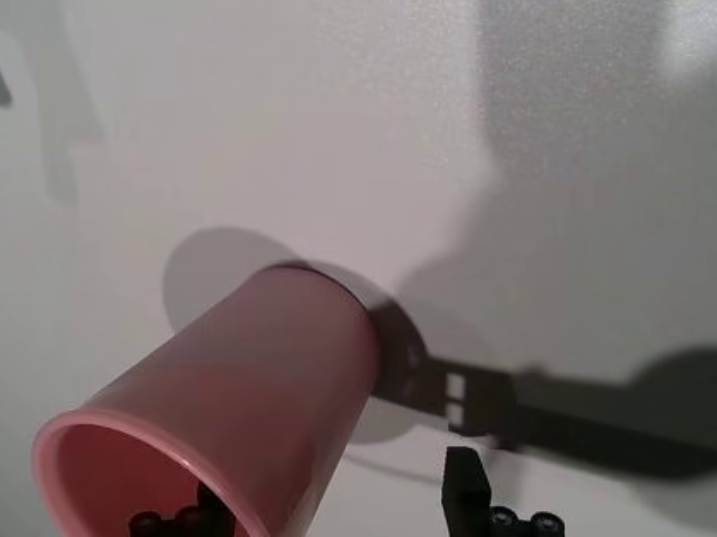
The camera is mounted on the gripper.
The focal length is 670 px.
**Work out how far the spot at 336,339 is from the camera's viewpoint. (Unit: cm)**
The spot at 336,339 sits about 18 centimeters away.

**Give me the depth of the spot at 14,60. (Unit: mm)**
Its depth is about 208 millimeters.

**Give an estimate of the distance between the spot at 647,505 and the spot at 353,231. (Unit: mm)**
Roughly 113 millimeters in a straight line.

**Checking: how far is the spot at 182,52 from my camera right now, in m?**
I'd say 0.18 meters.

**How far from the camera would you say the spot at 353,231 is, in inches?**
The camera is 7 inches from the spot at 353,231.

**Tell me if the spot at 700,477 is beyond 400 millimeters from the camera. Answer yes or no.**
no

